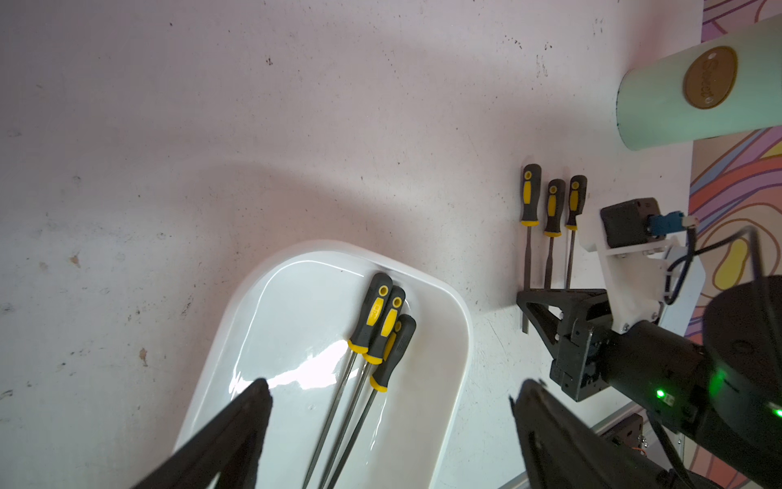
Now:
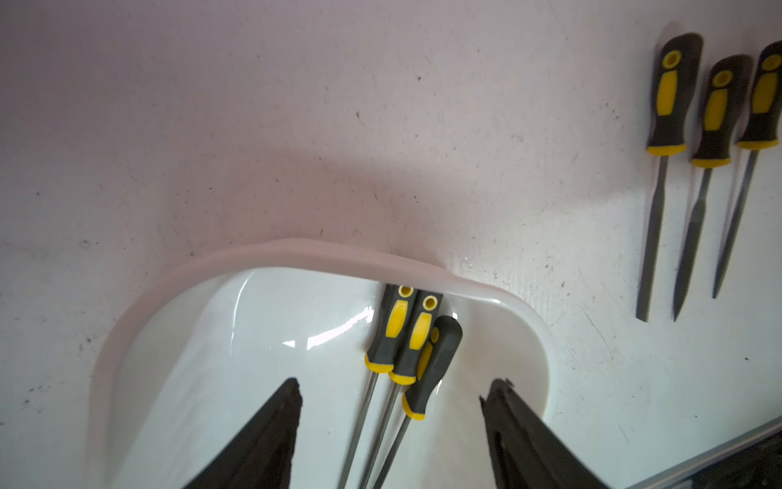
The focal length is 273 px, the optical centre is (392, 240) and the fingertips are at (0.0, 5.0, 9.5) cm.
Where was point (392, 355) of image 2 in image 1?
[368, 339]
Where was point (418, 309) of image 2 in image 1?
[389, 305]
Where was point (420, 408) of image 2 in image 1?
[384, 382]
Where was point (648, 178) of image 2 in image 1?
[522, 239]
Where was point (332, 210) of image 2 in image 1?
[339, 234]
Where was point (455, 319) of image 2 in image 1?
[411, 317]
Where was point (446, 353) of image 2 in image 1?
[405, 338]
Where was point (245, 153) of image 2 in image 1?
[289, 189]
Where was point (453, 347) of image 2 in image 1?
[410, 334]
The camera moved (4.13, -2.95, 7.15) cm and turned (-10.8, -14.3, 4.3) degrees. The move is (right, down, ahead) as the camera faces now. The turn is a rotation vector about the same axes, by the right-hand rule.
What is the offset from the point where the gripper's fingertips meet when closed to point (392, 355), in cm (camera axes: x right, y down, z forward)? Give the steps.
Match in image 1: (368, 339)
Lens distortion: small
Corrected for the turn = (368, 339) rotated by (10.8, 14.3, -4.3) degrees = (442, 283)
Parallax in y = 283 - 355 = -72 px
Pixels from centre = 283 - 240 = 43 px
Depth = (focal length * move down - pixels from centre * move ahead) / parallax = (273 * (-2.95) - 43 * 7.15) / (-72) = (-805.35 - 307.45) / (-72) = -1112.8 / (-72) = 15.5 cm
Right of the camera: about 0.0 cm
Down from the camera: about 6.1 cm
Offset = (right, down, depth) - fingertips = (0.0, 6.1, 15.5) - (0.0, 5.0, 9.5) = (0.0, 1.1, 6.0) cm
Would closing now pinch that exact spot? no
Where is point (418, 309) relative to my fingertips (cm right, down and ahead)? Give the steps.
Match in image 1: (389, 305)
Lens distortion: small
Corrected for the turn = (389, 305) rotated by (10.8, 14.3, -4.3) degrees = (461, 251)
Parallax in y = 251 - 309 = -58 px
Pixels from centre = 251 - 240 = 11 px
Depth = (focal length * move down - pixels from centre * move ahead) / parallax = (273 * (-2.95) - 11 * 7.15) / (-58) = (-805.35 - 78.65) / (-58) = -884 / (-58) = 15.2 cm
Right of the camera: about 1.4 cm
Down from the camera: about 3.6 cm
Offset = (right, down, depth) - fingertips = (1.4, 3.6, 15.2) - (0.0, 5.0, 9.5) = (1.4, -1.4, 5.7) cm
Would closing now pinch that exact spot? no
